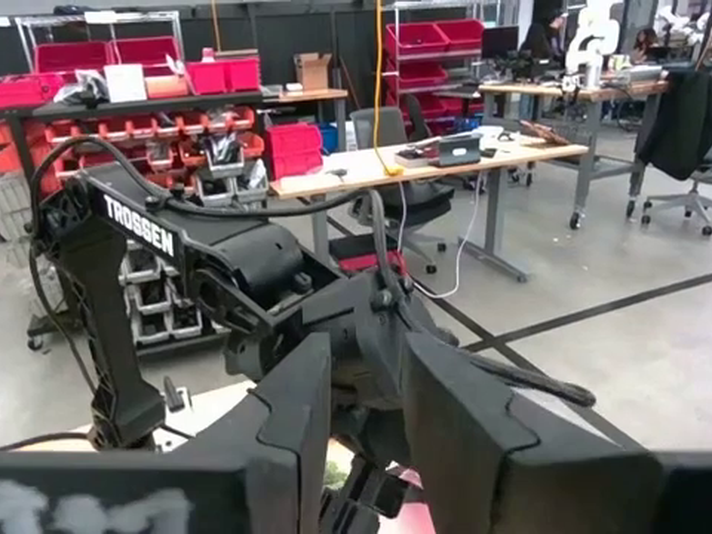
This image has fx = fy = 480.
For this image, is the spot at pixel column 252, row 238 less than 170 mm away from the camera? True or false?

false

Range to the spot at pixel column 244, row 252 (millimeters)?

approximately 311 mm

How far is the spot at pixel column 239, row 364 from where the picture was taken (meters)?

approximately 0.327 m

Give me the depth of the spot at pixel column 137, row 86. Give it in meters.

approximately 1.862 m

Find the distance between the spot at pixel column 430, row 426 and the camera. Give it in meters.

approximately 0.084 m

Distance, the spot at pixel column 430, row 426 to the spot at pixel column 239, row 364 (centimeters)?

approximately 26.4 cm

